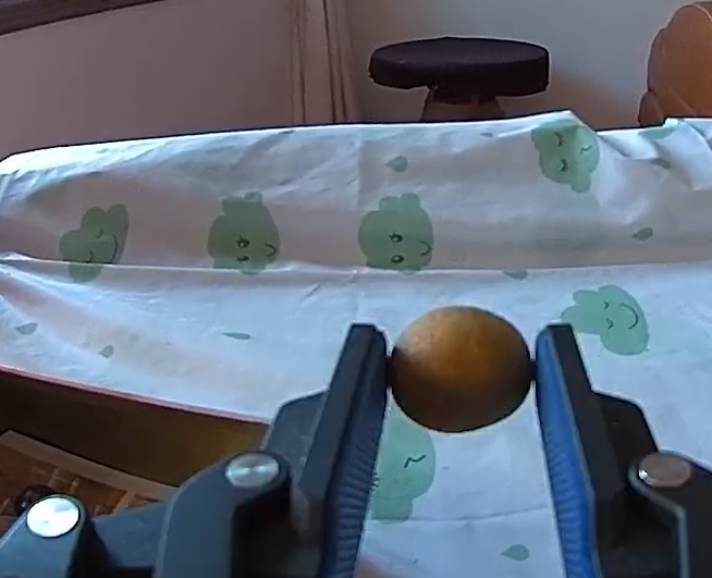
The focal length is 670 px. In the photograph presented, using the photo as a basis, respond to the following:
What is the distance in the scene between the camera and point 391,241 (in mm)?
391

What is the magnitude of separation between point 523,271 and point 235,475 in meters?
0.313

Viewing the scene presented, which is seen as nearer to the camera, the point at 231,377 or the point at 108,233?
the point at 231,377

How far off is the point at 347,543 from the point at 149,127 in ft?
5.674

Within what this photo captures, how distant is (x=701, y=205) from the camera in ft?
1.226

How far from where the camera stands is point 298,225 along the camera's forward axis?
39.5cm

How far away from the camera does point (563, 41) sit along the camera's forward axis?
7.408 ft

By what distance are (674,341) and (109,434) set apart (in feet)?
0.835

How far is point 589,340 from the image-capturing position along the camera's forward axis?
309 mm

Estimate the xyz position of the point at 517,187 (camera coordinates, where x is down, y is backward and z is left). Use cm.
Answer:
(-6.1, -39.6, -9.9)

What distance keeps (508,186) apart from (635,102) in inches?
86.30

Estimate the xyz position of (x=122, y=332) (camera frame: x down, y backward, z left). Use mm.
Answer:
(25, -330, 121)

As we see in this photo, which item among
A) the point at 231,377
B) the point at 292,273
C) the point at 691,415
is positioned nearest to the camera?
the point at 691,415

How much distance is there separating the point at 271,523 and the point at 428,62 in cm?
201.7

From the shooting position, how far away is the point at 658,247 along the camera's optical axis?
37.4 cm

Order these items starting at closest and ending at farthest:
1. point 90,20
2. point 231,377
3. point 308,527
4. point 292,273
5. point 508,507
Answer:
point 308,527
point 508,507
point 231,377
point 292,273
point 90,20

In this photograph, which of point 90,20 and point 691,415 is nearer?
point 691,415

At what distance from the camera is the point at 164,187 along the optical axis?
406 millimetres

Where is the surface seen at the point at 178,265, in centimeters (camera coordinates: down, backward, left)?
(-1.2, -38.8, 10.6)

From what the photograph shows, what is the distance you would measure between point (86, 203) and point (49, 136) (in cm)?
109.4

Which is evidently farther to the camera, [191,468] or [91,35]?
[91,35]

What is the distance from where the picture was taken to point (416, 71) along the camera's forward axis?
1959 mm

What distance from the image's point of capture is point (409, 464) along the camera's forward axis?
0.809ft
